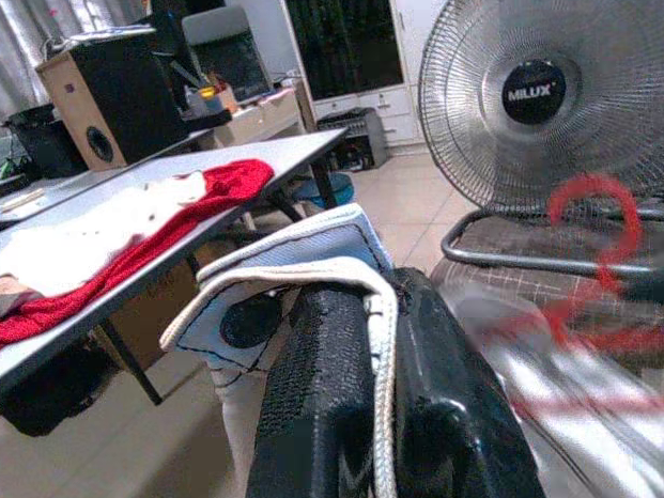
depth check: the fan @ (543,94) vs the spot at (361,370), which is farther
The fan @ (543,94)

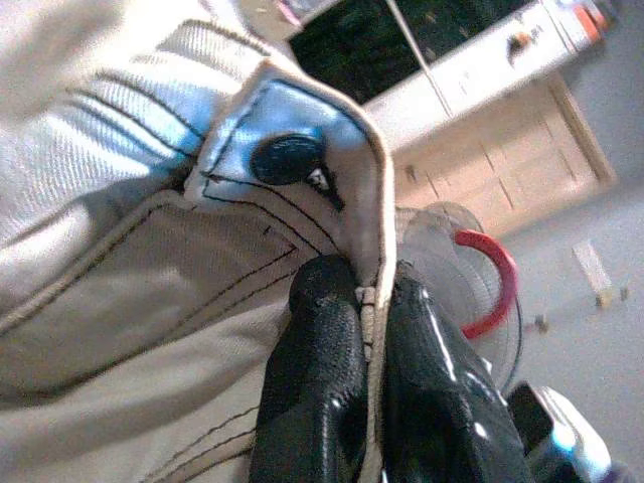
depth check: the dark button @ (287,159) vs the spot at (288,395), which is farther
The dark button @ (287,159)

